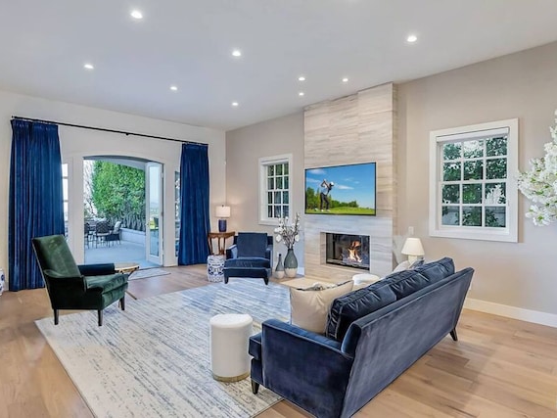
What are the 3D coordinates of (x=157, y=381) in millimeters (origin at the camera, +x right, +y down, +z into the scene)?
(-941, 1342, 2600)

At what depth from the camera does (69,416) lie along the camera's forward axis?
220cm

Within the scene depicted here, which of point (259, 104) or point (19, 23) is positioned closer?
point (19, 23)

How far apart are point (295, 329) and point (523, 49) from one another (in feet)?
13.4

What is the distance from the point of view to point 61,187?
5.79m

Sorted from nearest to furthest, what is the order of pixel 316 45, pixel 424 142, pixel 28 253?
pixel 316 45 → pixel 424 142 → pixel 28 253

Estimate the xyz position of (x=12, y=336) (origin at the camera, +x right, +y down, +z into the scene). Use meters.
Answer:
(-2.75, 1.32, 3.52)

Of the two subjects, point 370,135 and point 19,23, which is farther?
point 370,135

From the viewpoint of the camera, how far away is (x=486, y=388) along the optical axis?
2.41 m

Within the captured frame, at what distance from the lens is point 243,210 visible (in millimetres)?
7673

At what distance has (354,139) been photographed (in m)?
5.18

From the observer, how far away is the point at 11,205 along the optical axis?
537 cm

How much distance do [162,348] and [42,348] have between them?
44.7 inches

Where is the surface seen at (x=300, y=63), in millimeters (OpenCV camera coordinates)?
(275, -1826, 4106)

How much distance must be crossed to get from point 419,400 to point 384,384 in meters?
0.33

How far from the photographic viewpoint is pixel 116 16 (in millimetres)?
3120

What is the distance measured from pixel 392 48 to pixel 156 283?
5033 mm

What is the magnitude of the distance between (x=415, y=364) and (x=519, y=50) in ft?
12.1

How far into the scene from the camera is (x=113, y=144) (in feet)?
21.2

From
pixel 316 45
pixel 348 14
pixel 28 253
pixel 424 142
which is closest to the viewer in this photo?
pixel 348 14

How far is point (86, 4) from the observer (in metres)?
2.94

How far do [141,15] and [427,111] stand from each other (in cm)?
365

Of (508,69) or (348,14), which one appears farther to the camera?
(508,69)
